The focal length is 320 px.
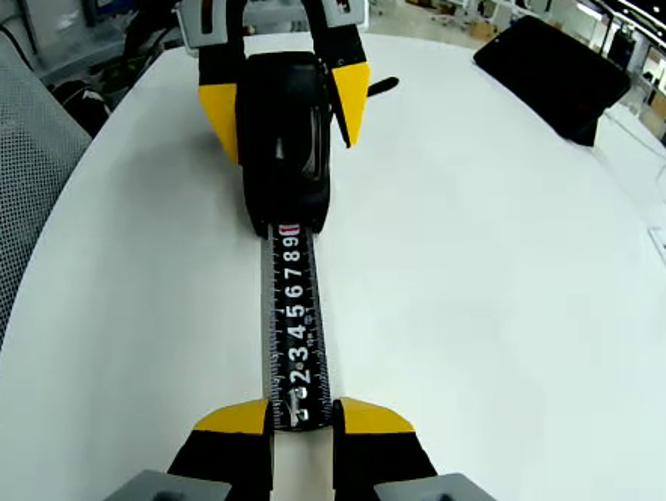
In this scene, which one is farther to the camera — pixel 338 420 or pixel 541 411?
pixel 541 411

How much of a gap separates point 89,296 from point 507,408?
233mm

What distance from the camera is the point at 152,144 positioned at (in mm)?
225

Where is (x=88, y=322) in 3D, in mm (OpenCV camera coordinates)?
(-135, 42, 136)

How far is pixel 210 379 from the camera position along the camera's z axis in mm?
129

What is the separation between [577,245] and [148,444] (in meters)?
0.29

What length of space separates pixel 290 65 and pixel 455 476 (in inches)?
6.51

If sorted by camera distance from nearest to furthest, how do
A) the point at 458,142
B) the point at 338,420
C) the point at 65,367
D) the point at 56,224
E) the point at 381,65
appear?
the point at 338,420 → the point at 65,367 → the point at 56,224 → the point at 458,142 → the point at 381,65

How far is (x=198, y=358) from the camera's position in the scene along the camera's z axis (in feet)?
0.44

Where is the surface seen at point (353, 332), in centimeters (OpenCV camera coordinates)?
(1.0, 3.9, 14.8)

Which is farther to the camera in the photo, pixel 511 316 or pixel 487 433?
pixel 511 316

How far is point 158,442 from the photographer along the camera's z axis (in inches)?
4.25

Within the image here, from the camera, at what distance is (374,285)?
16.4cm

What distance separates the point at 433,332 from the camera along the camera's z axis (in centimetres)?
15.0

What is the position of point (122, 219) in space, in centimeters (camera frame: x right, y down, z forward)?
(-13.9, -2.0, 17.8)

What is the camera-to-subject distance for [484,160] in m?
0.24

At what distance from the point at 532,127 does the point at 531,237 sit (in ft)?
0.62

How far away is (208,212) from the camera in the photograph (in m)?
0.18

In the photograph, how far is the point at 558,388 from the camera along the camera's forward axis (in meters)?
0.13

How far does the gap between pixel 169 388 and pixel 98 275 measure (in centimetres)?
8.7

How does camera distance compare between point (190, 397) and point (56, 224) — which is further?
point (56, 224)

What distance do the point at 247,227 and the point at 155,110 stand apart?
0.20 meters

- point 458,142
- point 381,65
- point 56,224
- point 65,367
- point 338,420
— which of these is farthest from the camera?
point 381,65
